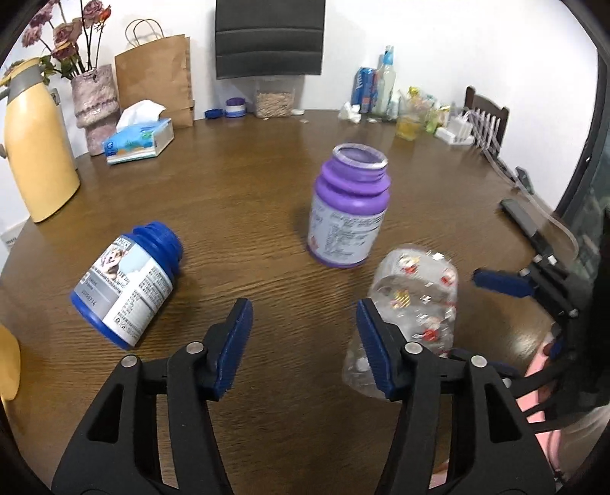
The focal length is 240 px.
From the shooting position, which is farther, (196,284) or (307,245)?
(307,245)

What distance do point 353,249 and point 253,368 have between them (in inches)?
4.75

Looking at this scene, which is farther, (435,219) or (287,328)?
(435,219)

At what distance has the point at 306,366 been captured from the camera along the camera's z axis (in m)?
0.149

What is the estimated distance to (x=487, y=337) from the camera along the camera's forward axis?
0.534ft

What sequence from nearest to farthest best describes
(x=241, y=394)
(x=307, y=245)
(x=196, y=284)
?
(x=241, y=394), (x=196, y=284), (x=307, y=245)

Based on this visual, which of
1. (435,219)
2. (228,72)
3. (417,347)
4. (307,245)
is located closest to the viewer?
(417,347)

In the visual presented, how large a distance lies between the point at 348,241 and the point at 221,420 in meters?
0.162

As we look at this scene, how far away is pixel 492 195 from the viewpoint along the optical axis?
0.388m

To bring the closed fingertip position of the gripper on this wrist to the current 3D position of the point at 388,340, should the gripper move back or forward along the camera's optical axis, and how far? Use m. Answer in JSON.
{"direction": "back", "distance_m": 0.050}

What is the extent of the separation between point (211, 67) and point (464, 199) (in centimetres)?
68.4

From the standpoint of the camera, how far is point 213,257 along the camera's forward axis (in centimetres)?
21.3

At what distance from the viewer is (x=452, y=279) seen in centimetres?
13.2

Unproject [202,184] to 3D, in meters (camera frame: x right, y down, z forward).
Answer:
(-0.142, -0.082, 0.303)

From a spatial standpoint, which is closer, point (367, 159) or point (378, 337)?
point (378, 337)

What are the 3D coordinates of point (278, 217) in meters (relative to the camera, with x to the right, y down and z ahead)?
(-0.028, -0.028, 0.262)

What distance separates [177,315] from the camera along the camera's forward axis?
0.544 ft

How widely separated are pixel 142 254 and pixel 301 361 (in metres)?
0.135

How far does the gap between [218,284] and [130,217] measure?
0.578ft

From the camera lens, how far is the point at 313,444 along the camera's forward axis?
10.9 cm

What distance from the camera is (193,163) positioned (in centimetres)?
35.2

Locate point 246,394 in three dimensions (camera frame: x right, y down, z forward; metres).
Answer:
(-0.038, 0.102, 0.131)

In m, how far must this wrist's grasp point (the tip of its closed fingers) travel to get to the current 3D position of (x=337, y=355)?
0.060

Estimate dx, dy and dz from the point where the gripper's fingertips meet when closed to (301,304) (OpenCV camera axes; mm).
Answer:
(-1, 15, 56)

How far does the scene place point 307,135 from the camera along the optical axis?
465 millimetres

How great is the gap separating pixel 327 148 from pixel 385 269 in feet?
1.106

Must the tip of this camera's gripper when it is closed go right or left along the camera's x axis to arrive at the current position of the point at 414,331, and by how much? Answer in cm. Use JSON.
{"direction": "right", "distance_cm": 5.9}
